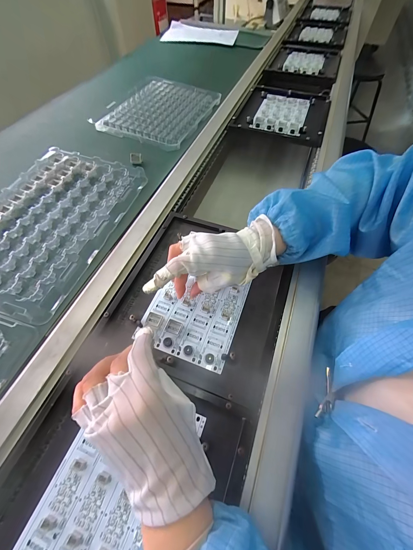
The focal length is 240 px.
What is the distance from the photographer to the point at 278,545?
0.709ft

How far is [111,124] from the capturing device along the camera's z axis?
58.4 centimetres

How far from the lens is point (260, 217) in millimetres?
325

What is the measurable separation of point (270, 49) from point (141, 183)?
951 mm

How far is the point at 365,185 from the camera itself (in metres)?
0.32

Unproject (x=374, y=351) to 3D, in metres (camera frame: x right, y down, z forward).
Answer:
(0.154, 0.071, 0.221)

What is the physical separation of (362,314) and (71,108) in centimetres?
77.9

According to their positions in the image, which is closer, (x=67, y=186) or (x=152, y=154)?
(x=67, y=186)

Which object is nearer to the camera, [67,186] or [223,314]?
[223,314]

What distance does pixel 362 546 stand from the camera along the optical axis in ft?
0.63

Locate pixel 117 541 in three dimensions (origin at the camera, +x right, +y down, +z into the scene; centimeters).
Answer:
(-8.4, 25.2, 22.8)

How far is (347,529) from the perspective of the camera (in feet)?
0.68

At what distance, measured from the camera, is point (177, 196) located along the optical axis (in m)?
0.48

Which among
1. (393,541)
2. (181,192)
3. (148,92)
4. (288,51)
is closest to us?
(393,541)

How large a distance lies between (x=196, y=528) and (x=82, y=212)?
0.45 m

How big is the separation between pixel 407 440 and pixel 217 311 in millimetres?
230

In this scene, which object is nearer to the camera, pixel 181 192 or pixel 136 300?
pixel 136 300

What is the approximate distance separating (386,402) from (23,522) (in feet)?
1.19

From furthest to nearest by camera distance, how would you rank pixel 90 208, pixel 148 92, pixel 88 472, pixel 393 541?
pixel 148 92 > pixel 90 208 > pixel 88 472 > pixel 393 541

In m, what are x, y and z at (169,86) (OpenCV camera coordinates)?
(-0.108, -0.553, 0.703)

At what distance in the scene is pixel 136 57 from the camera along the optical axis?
1.06m

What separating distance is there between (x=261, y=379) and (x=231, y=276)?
0.13 metres

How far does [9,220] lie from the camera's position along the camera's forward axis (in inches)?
16.31
